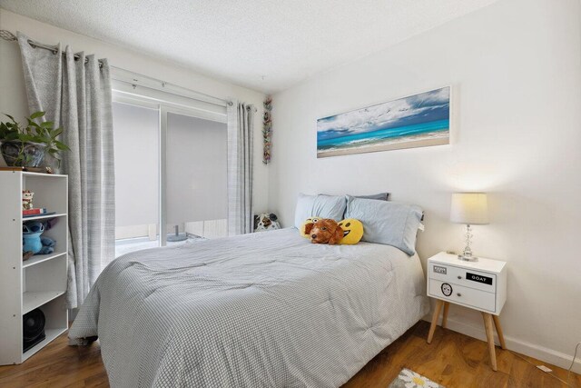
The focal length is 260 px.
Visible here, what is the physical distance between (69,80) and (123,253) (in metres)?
1.69

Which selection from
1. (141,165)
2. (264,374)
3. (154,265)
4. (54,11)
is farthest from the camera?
(141,165)

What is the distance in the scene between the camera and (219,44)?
2.49 meters

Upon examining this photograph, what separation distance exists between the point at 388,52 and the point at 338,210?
1.61m

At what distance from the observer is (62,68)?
7.31 ft

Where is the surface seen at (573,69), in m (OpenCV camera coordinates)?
(1.78, -0.78, 1.65)

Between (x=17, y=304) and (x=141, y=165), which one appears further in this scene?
(x=141, y=165)

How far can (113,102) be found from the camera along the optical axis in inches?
103

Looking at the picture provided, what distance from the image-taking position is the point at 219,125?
11.3 ft

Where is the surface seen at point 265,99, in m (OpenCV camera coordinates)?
(-0.36, -1.36, 3.79)

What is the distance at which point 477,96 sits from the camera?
203cm

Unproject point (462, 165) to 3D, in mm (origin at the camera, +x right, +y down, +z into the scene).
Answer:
(1376, -225, 2104)

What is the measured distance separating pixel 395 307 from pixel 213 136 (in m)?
2.78

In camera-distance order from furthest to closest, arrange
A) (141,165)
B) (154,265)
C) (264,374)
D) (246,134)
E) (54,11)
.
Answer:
(246,134) > (141,165) > (54,11) > (154,265) > (264,374)

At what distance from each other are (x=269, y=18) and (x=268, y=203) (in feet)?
7.69

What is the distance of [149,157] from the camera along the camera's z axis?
114 inches

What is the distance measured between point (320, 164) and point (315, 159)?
0.09 meters

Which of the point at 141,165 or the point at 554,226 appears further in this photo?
the point at 141,165

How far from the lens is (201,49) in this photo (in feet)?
8.45

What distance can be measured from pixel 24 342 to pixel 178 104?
2441 millimetres

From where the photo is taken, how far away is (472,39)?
2041 millimetres

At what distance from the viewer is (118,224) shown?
8.84 ft

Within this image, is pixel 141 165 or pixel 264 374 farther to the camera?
pixel 141 165
